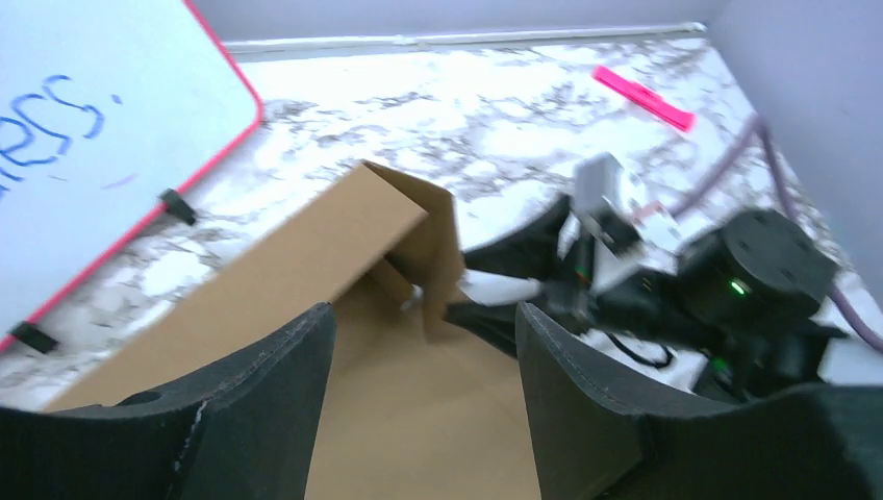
Compared with the fingertips, the pink-framed whiteboard at pixel <130, 103> sits off to the side by 0.260 meters to the left.
Depth-wise, along the approach, the box at pixel <424, 436> lies in front of the fingers by 0.057 meters.
